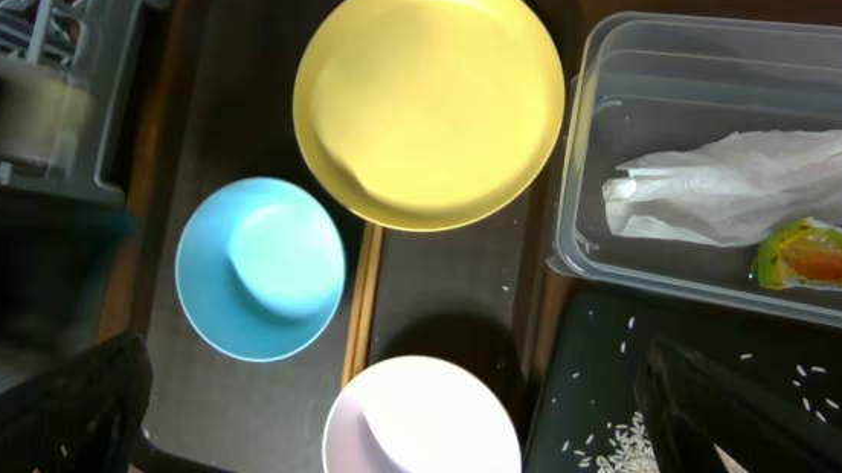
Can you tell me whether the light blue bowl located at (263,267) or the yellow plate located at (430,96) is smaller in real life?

The light blue bowl.

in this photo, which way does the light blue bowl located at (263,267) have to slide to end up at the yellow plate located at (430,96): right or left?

Right.

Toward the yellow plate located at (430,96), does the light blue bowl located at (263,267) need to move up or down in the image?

Up.

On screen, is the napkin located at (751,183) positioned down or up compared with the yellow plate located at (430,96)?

Down.

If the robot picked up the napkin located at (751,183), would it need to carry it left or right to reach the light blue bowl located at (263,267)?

Left.

